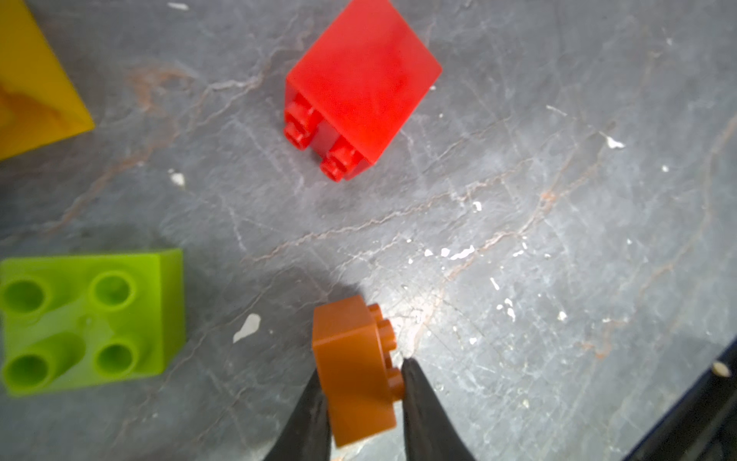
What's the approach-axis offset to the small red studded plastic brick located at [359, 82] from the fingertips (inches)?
Estimated 0.8 inches.
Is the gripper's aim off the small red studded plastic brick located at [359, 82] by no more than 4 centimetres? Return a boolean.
False
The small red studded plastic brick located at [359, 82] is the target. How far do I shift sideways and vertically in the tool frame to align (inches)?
Shift 0.1 inches to the left and 3.6 inches up.
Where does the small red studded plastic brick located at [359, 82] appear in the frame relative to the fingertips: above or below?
In the frame, the small red studded plastic brick located at [359, 82] is above the fingertips.
